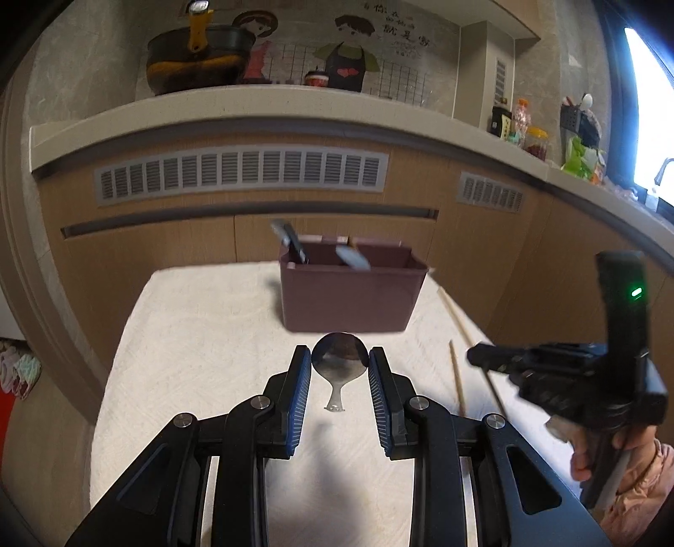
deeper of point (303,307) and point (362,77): point (362,77)
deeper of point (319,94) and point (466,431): point (319,94)
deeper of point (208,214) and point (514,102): point (514,102)
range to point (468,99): 81.6 centimeters
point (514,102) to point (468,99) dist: 21.4 centimeters
